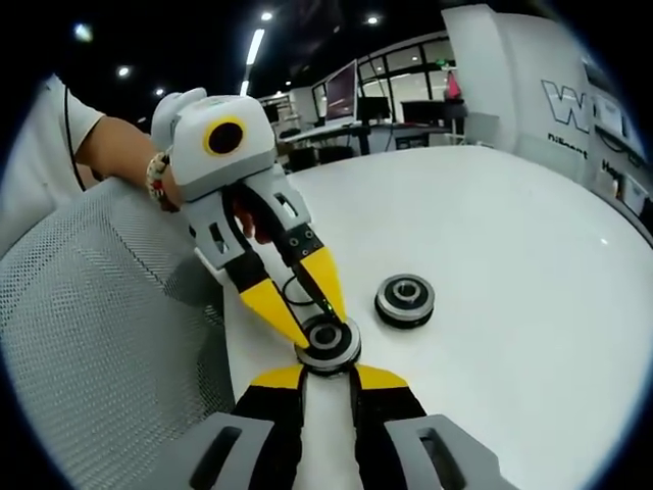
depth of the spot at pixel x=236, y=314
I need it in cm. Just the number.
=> 18.0
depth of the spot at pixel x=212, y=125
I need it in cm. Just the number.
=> 9.8
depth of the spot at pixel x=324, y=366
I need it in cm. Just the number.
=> 11.4
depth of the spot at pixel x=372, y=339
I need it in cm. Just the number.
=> 14.2
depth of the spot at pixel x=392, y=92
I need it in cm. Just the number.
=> 308.5
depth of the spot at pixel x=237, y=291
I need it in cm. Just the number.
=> 20.6
